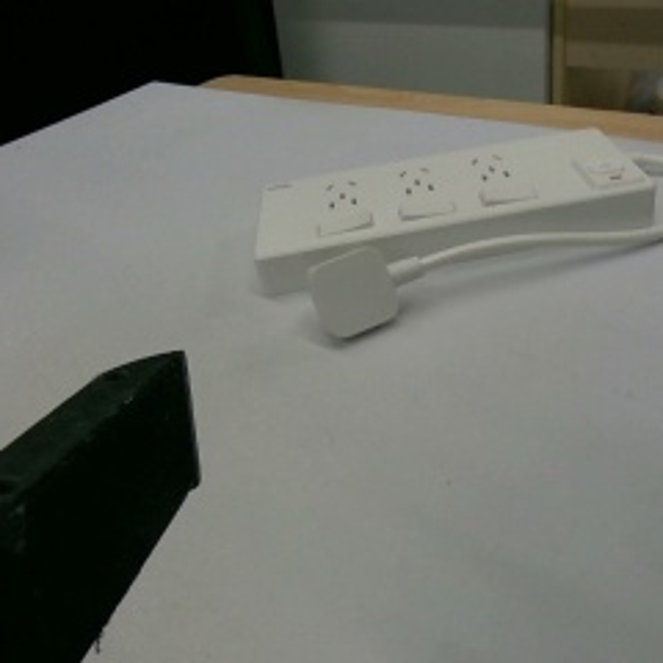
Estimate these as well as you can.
Which way would you flick the plug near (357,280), left or right from the camera's view, to widen its gap to the power strip?
Left
Should someone behind the camera, looking the same way, grab the power strip with their left or right hand if they want to reach across their body?
Left
